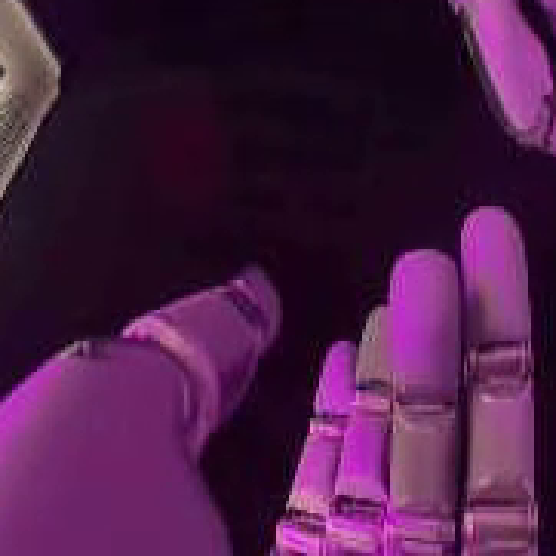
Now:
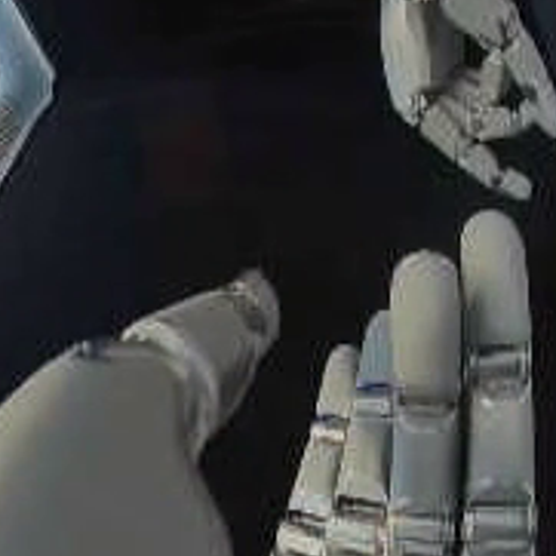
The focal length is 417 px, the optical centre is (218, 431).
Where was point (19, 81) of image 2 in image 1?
[26, 78]
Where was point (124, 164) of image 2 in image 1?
[134, 157]
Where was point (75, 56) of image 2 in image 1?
[80, 51]
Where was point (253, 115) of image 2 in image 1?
[261, 105]
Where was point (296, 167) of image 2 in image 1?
[305, 156]
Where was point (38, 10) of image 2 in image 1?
[42, 7]
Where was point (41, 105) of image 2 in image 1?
[48, 101]
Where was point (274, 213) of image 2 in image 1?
[285, 202]
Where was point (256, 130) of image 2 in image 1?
[265, 120]
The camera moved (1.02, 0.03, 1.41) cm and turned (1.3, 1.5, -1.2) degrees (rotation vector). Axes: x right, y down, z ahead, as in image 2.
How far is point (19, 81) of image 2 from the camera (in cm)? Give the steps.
In image 1: (26, 78)
Lens distortion: too large to triangulate
Depth ≈ 128.2 cm
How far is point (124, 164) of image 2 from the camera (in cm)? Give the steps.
In image 1: (134, 157)
Lens distortion: too large to triangulate
Depth ≈ 103.4 cm
